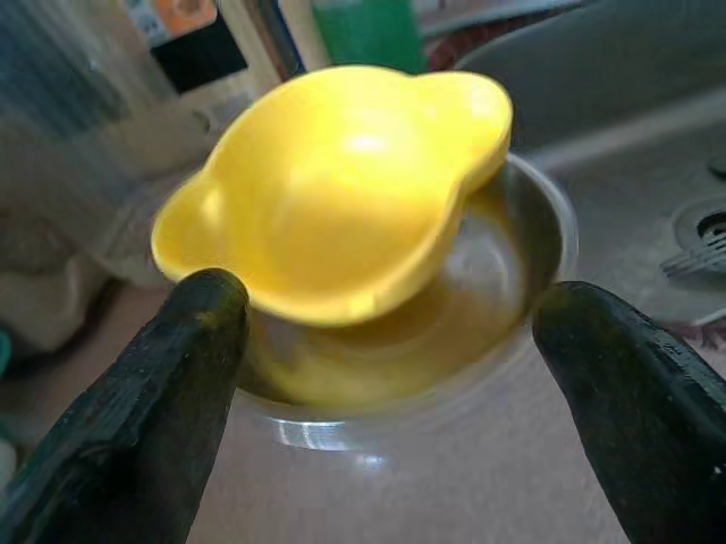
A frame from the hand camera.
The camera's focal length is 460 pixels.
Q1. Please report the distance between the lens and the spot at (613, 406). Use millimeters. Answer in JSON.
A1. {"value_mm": 76}

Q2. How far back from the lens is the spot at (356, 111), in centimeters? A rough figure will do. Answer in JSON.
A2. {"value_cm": 19}

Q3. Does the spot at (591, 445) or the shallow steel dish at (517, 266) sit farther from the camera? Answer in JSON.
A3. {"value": "shallow steel dish at (517, 266)"}

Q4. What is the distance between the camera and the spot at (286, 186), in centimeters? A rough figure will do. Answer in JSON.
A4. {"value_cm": 19}

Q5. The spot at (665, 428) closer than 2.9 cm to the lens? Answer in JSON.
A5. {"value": false}

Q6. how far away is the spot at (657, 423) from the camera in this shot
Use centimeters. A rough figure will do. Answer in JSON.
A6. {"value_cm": 7}

